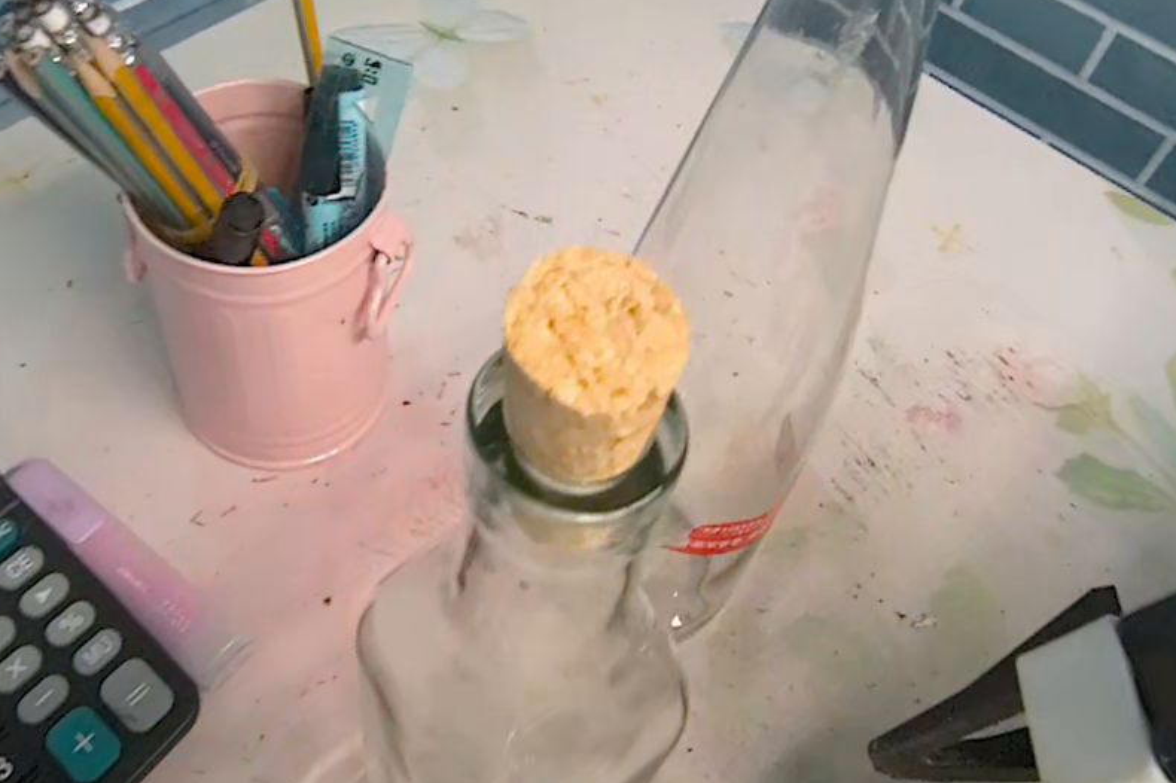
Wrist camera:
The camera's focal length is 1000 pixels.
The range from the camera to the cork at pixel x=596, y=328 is twelve centimetres.
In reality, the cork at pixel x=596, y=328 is two centimetres wide.
